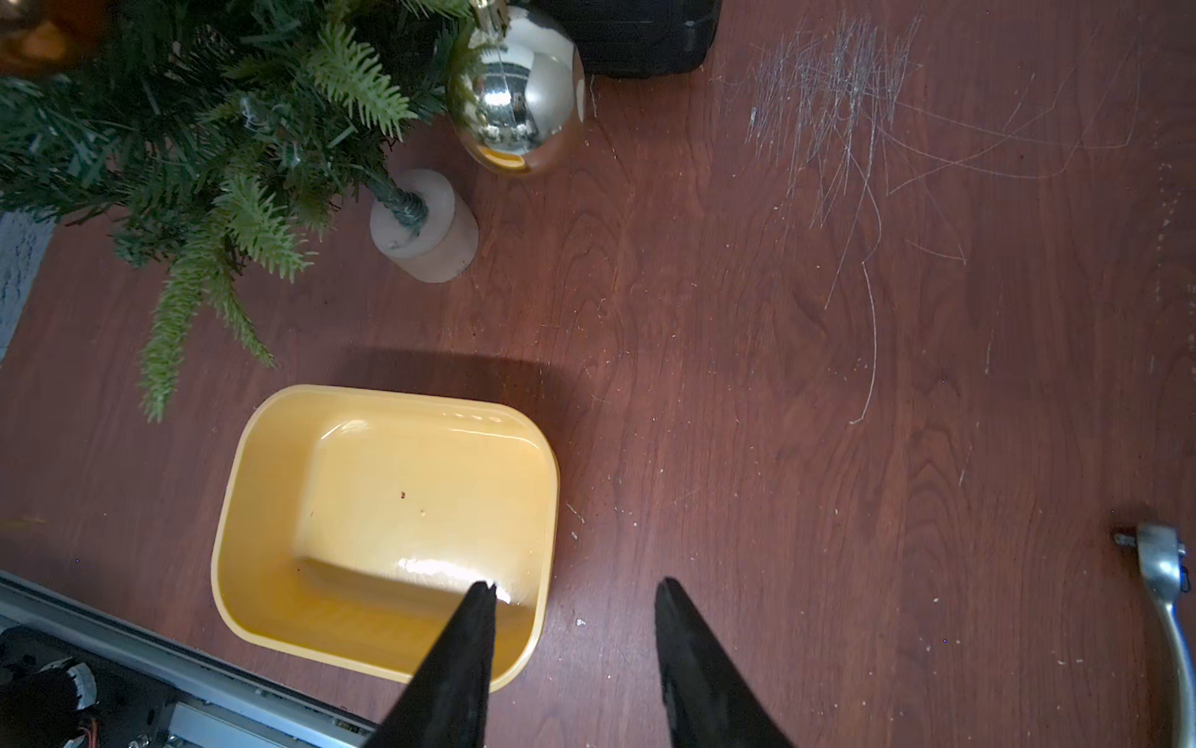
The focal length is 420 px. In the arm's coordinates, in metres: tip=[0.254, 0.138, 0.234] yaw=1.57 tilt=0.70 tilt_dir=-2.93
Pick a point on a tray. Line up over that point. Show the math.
Tray: pixel (388, 493)
Going straight down, the gripper lands at: (631, 511)
Gap right in the picture ≈ -0.199 m
Gap up in the picture ≈ 0.009 m
Picture right, in the arm's axes = (cos(yaw), sin(yaw)) = (cos(1.57), sin(1.57)) = (0.001, 1.000)
Picture up, in the arm's axes = (-sin(yaw), cos(yaw)) = (-1.000, 0.001)
Move = gap right * picture right + gap up * picture up = -0.199 * (0.001, 1.000) + 0.009 * (-1.000, 0.001) = (-0.009, -0.199) m
Target = tip + move = (0.254, 0.138) + (-0.009, -0.199) = (0.245, -0.061) m
Length of the move = sqrt((-0.009)^2 + (-0.199)^2) = 0.199 m
Lined up to begin with (within 0.02 m)? 0.199 >= 0.02, so no
